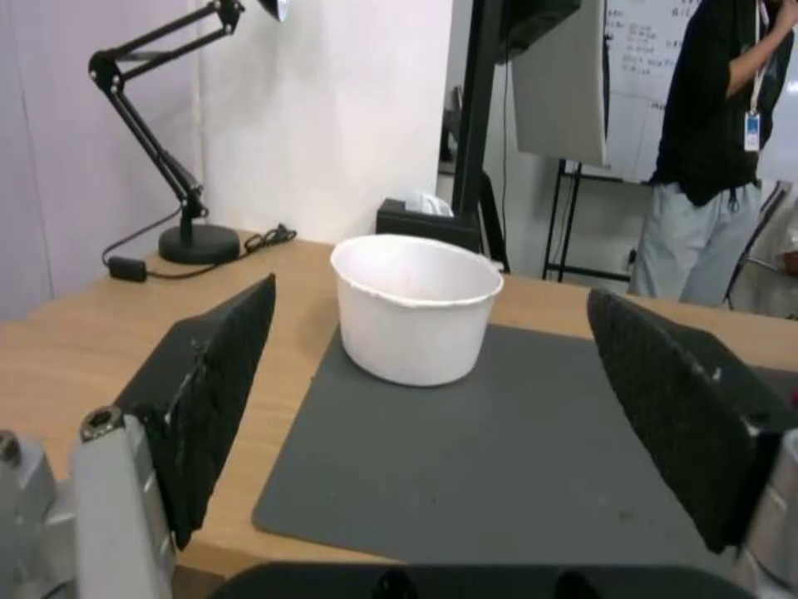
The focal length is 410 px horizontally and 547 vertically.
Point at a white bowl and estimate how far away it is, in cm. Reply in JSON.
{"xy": [425, 313], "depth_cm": 44.1}
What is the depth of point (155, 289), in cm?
64.1
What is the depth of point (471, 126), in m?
0.961
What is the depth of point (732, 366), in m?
0.087
